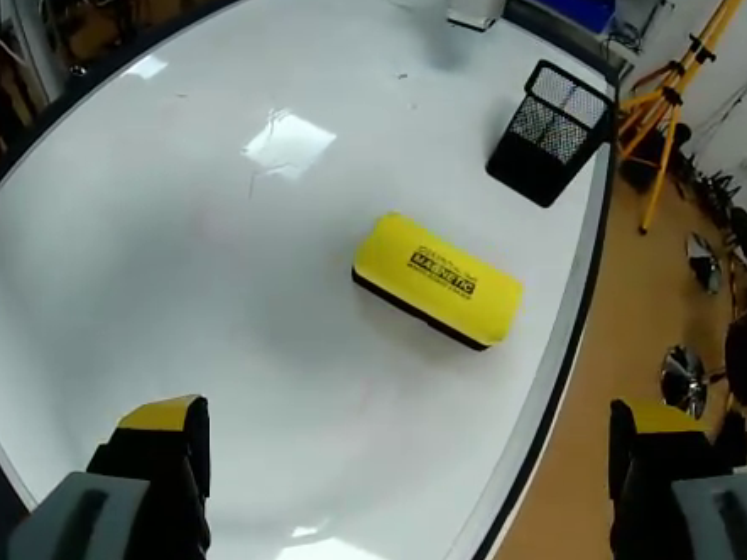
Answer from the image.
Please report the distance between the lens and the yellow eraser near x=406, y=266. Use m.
0.226 m

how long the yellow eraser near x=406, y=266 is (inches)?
4.3 in

